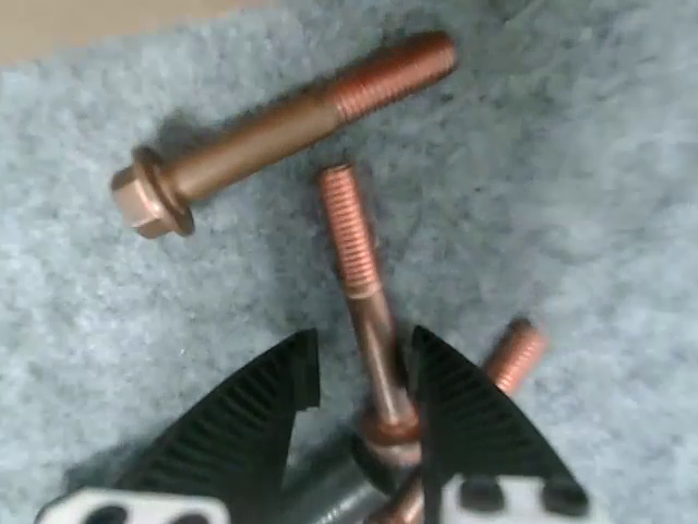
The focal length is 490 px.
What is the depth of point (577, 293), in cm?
12.8
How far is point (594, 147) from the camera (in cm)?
11.7
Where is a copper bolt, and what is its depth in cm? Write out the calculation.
Pixel: (388, 425)
Endpoints: (345, 165), (396, 461)
Span in pixels = sqrt((396 - 345)^2 + (461 - 165)^2) = 300 px
Physical span ≈ 7.3 cm
Distance from the camera = focal length * physical span / span in pixels = 490 * 7.3 / 300 = 11.9 cm
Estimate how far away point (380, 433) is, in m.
0.124
